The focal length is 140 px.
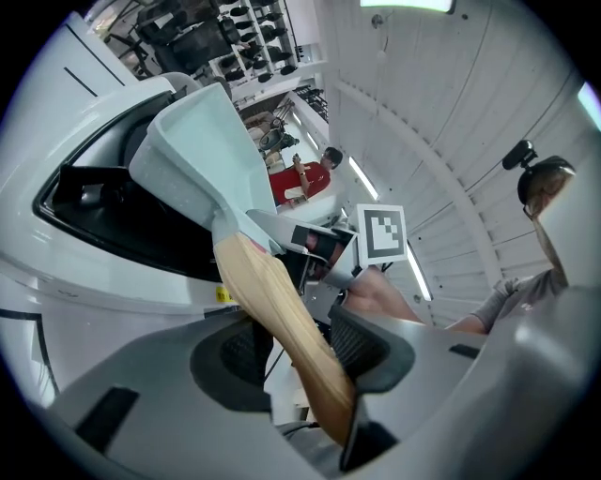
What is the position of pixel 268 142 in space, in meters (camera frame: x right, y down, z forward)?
(-0.572, -1.628, 2.069)

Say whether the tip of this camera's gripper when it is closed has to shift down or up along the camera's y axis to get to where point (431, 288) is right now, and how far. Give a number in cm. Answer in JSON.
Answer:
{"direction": "down", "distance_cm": 97.7}

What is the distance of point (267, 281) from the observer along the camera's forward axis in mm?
74

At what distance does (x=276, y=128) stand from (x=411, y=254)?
10.433 feet

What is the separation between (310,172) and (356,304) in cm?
161.8

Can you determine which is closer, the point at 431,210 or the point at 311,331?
the point at 311,331

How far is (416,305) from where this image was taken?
2920 millimetres

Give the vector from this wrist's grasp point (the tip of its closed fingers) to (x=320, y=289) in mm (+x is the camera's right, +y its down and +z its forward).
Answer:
(13, 4, 49)

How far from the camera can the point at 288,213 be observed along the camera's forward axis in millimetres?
4904

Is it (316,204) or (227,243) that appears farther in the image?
(316,204)

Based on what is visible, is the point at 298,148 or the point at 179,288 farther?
the point at 298,148

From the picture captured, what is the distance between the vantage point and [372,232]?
0.136 metres

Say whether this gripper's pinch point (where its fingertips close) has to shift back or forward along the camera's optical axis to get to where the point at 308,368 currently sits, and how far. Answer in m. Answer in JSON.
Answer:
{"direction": "back", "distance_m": 0.050}

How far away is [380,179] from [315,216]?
253.6 centimetres

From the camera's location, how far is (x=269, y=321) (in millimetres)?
69

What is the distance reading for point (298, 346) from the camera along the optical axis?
0.064 meters

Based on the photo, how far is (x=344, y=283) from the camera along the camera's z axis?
5.67 inches

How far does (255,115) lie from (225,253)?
3.141 meters

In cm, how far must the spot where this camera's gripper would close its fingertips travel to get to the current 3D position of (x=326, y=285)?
5.1

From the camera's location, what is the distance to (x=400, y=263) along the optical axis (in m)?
3.270

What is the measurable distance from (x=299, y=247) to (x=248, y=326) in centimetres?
9.3

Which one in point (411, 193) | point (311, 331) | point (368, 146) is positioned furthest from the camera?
point (368, 146)

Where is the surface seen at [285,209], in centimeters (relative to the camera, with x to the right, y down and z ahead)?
(-58.0, -108.0, 493.7)

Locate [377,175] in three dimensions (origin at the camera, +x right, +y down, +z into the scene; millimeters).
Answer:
(1758, -1516, 2951)

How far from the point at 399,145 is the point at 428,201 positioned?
1044mm

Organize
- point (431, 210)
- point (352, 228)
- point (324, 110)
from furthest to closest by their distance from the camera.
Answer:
point (324, 110)
point (431, 210)
point (352, 228)

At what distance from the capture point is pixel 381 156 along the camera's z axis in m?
2.447
